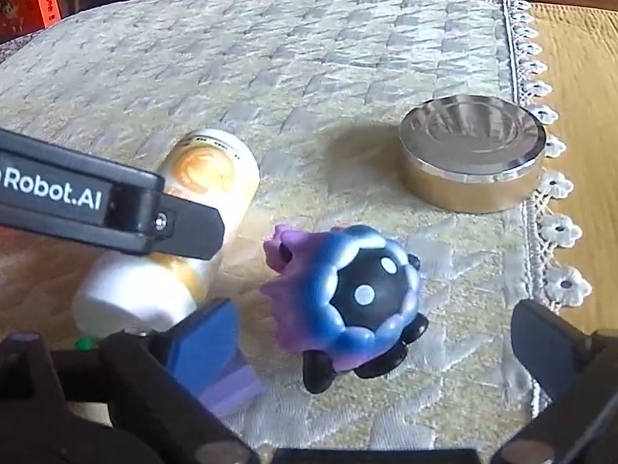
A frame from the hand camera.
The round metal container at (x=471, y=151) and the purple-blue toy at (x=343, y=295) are 11.8 cm apart.
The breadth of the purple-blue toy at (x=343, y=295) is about 5.1 cm.
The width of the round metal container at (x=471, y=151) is 6.9 cm.
